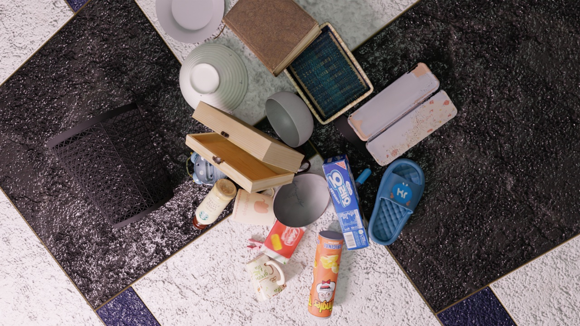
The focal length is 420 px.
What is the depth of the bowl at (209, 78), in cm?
100.0
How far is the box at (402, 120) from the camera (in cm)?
95.8
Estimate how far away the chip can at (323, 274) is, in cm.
103.8
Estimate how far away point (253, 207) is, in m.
0.990
